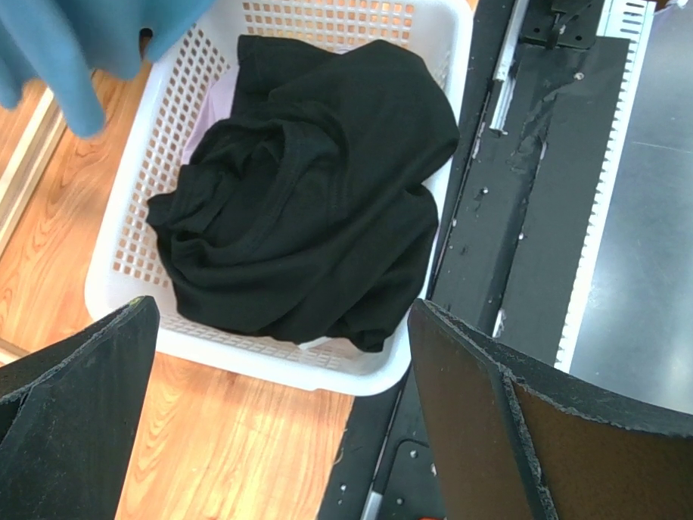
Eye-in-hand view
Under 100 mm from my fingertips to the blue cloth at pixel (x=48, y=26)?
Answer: No.
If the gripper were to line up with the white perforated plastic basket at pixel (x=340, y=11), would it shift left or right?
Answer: Right.
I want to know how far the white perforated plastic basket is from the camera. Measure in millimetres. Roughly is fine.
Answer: Approximately 458 mm.
